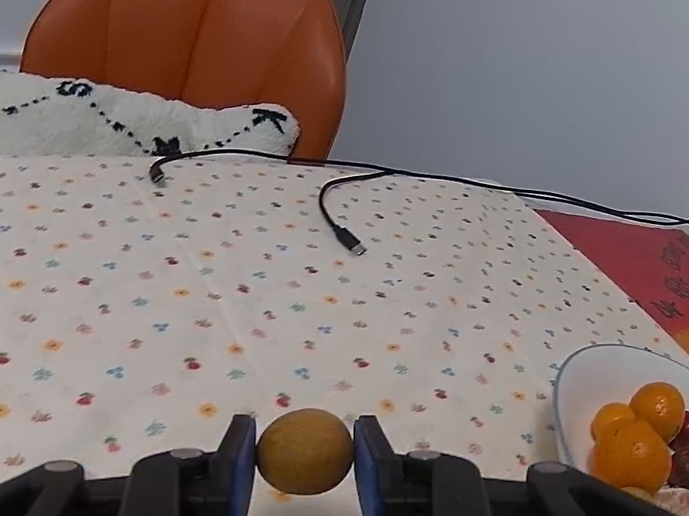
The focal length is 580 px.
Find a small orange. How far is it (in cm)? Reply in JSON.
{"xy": [305, 452], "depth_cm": 14.5}
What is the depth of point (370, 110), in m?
1.651
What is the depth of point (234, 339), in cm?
28.6
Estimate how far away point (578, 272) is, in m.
0.492
